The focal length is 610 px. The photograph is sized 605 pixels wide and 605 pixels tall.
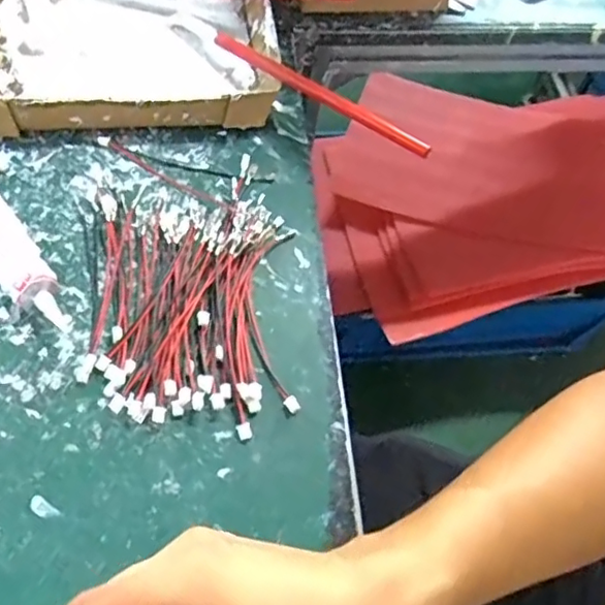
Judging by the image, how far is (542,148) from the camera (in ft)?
3.379

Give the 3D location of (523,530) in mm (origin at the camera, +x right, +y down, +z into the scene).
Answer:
(102, 104, 301)

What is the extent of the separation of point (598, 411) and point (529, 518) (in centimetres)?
7.7

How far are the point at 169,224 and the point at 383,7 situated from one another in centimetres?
31.1

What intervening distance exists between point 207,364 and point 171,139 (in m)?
0.185

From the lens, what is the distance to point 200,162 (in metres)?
0.448

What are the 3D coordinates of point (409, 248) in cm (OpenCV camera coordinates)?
(16.4, -8.5, 94.9)

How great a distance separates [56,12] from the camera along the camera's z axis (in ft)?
1.614

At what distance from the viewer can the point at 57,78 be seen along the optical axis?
1.521ft

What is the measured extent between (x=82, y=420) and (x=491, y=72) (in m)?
0.503

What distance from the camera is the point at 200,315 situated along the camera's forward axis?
0.385 m

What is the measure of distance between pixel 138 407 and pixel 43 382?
0.204 feet

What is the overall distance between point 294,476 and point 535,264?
2.063 feet

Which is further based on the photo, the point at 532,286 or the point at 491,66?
the point at 532,286

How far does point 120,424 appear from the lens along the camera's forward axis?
36.0 centimetres

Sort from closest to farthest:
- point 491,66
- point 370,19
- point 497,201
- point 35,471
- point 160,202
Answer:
point 35,471 < point 160,202 < point 370,19 < point 491,66 < point 497,201

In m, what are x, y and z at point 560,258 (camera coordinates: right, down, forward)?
(0.366, -0.065, 0.893)

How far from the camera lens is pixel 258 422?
37.2cm

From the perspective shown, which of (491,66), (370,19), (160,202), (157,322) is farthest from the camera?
(491,66)

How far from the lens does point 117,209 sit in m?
0.419

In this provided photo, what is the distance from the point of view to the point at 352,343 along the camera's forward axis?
1.139 metres

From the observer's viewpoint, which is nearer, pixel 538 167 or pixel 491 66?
pixel 491 66
